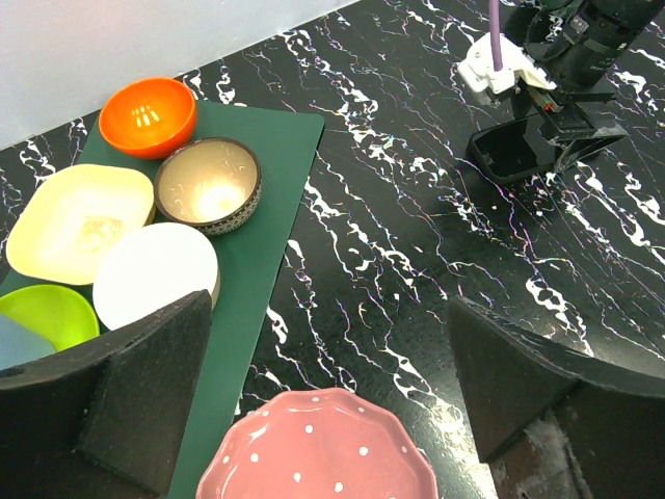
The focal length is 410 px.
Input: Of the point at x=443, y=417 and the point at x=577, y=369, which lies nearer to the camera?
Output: That would be the point at x=577, y=369.
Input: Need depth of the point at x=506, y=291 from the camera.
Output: Looks like 408 millimetres.
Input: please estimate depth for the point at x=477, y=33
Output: I'd estimate 585 millimetres.
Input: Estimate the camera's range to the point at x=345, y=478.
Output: I'd say 334 millimetres.
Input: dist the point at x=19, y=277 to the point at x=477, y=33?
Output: 673 millimetres or so.
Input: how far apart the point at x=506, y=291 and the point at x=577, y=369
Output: Estimated: 353 millimetres.
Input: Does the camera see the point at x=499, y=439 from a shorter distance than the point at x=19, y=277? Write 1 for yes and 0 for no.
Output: 1
